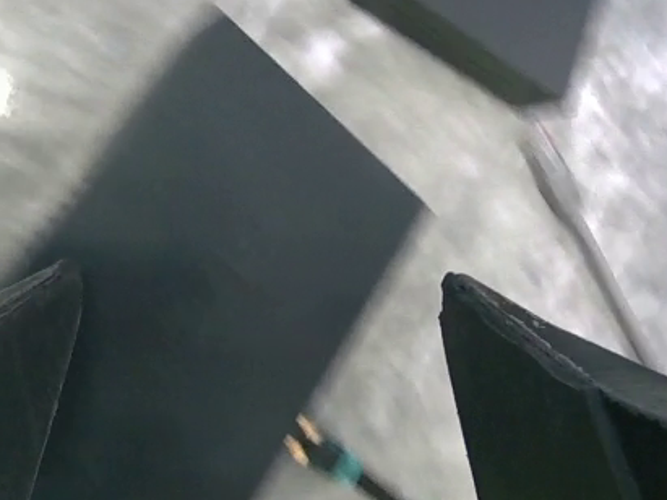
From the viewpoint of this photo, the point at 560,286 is 0.294 m away.
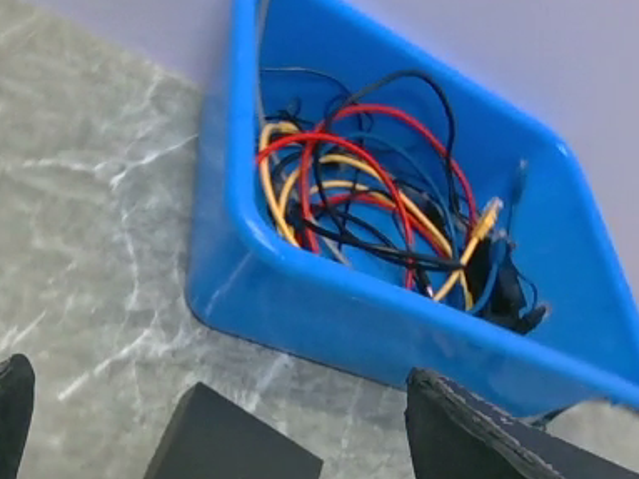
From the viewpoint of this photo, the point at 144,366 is 0.405 m away.
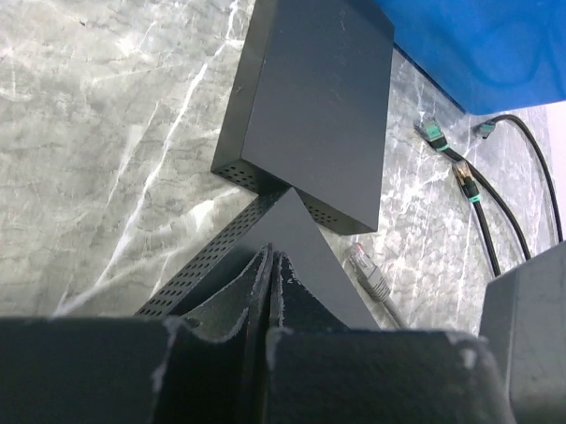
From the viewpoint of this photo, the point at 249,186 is 0.180 m away.
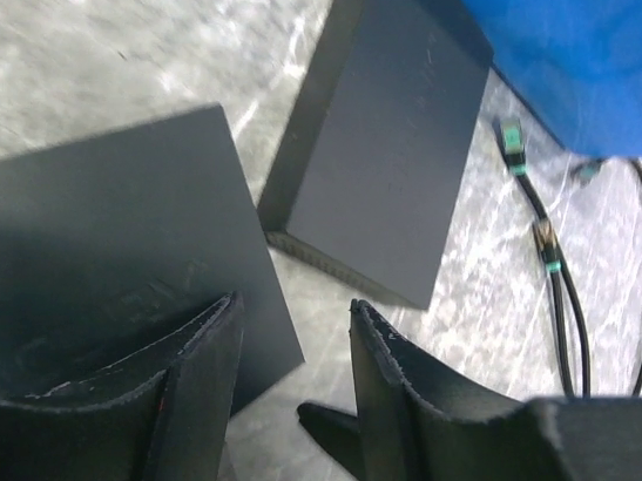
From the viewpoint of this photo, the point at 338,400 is 0.223 m away.
